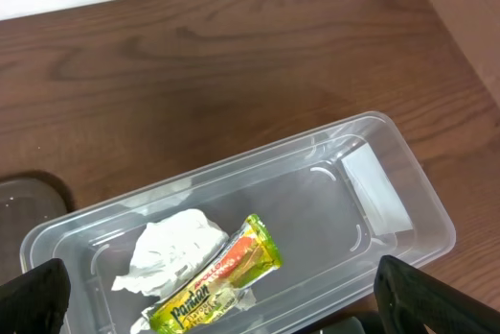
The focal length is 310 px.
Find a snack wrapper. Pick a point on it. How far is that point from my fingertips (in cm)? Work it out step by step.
Where the fingertips would meet: at (214, 285), depth: about 9.5 cm
Snack wrapper: at (249, 258), depth: about 28.1 cm
Forward = object depth - fingertip depth = 28.1 - 9.5 = 18.6 cm
Right of the fingertips: about 3.1 cm
Down from the fingertips: about 4.4 cm
Total distance = sqrt(forward^2 + right^2 + down^2) = sqrt(18.6^2 + 3.1^2 + 4.4^2) = 19.4 cm
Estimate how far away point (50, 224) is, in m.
0.22
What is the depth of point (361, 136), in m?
0.30
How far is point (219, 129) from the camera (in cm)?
36.5
